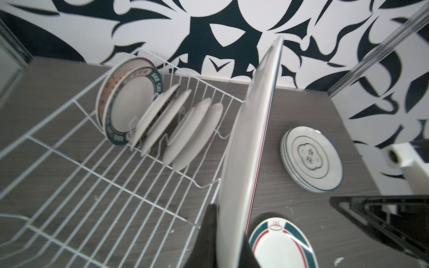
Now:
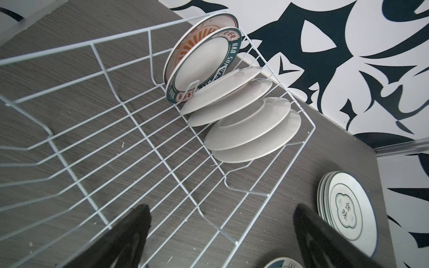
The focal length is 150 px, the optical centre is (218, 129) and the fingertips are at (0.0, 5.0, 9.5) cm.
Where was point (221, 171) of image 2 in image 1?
[187, 177]
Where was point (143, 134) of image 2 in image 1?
[108, 181]
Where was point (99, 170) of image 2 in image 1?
[81, 228]
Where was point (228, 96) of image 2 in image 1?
[160, 117]
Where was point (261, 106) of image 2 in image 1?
[191, 111]
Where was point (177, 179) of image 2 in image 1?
[150, 203]
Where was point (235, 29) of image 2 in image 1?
[142, 67]
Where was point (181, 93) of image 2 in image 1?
[128, 133]
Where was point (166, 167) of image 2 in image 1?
[137, 198]
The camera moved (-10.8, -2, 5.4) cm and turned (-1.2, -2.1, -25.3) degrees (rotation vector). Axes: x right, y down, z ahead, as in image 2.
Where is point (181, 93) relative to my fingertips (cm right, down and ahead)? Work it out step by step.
Same point in image 1: (128, 133)
Lens distortion: small
Corrected for the turn = (128, 133) rotated by (1.2, 2.1, 25.3) degrees = (142, 93)
Shift in x = 142 - 181 = -39 px
Pixels from centre = 142 - 218 = -76 px
Depth = (focal length · move right - pixels from centre · move ahead) / shift = (150 · (-10.8) - (-76) · 5.4) / (-39) = (-1620 - (-410.4)) / (-39) = -1209.6 / (-39) = 31.0 cm
Right of the camera ≈ -7.8 cm
Down from the camera ≈ -6.9 cm
From the fingertips = (right, down, depth) - fingertips = (-7.8, -6.9, 31.0) - (0.0, 5.0, 9.5) = (-7.8, -11.9, 21.5) cm
If I closed now, would that point be between the fingertips? no
